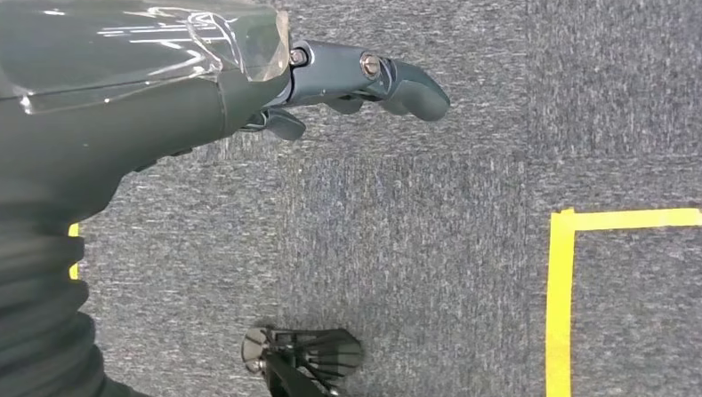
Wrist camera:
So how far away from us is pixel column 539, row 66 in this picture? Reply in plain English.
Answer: Pixel column 539, row 66 sits about 57.4 centimetres away.
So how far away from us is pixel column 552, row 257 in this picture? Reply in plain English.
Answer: Pixel column 552, row 257 sits about 56.5 centimetres away.
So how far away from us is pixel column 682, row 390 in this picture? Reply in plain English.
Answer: Pixel column 682, row 390 sits about 56.0 centimetres away.
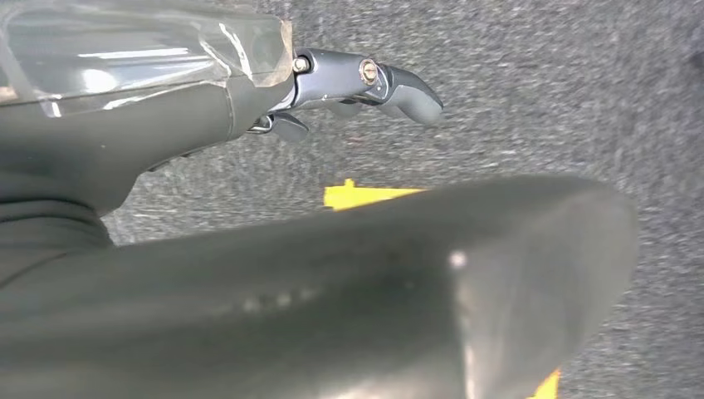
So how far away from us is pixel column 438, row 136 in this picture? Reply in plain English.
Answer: Pixel column 438, row 136 sits about 56.3 centimetres away.
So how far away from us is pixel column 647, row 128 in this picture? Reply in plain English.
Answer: Pixel column 647, row 128 sits about 57.6 centimetres away.
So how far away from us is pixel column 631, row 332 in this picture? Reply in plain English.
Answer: Pixel column 631, row 332 sits about 64.6 centimetres away.
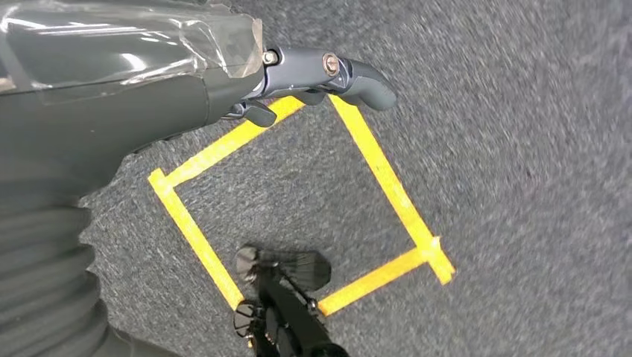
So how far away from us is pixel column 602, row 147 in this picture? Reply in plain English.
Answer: Pixel column 602, row 147 sits about 61.2 centimetres away.
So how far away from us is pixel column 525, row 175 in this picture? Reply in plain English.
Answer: Pixel column 525, row 175 sits about 60.8 centimetres away.
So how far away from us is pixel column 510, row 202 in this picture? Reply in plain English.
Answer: Pixel column 510, row 202 sits about 61.2 centimetres away.
